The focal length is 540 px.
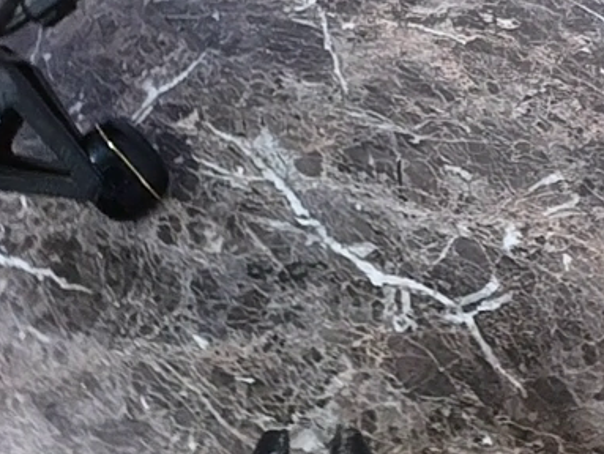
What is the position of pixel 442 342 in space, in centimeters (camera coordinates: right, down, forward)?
(6.3, 5.3, 23.6)

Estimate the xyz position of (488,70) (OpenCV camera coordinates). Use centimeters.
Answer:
(11.6, -9.6, 31.2)

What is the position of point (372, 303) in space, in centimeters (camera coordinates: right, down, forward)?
(3.3, 3.6, 25.1)

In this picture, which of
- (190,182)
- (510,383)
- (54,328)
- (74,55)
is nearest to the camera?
(510,383)

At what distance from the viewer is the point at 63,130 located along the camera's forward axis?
247 millimetres

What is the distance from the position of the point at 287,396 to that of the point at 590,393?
137 millimetres

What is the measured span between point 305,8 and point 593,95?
8.11 inches

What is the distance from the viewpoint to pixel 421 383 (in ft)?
0.750

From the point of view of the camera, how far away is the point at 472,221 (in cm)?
26.4

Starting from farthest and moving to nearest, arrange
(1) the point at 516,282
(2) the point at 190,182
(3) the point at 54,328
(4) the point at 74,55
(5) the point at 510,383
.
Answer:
(4) the point at 74,55
(2) the point at 190,182
(3) the point at 54,328
(1) the point at 516,282
(5) the point at 510,383

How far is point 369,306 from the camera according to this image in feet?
0.822

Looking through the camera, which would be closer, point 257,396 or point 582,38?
point 257,396

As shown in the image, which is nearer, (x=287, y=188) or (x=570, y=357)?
(x=570, y=357)

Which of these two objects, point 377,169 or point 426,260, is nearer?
point 426,260

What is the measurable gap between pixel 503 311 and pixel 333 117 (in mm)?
146

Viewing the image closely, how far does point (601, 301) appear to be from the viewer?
0.761 feet

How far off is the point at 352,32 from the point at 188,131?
0.128 m

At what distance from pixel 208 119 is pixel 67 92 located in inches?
4.79

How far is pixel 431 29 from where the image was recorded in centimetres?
33.6

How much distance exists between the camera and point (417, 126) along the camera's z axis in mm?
297

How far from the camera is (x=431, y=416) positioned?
22.1 centimetres

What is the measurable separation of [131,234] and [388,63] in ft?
0.609

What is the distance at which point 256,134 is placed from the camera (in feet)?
1.017
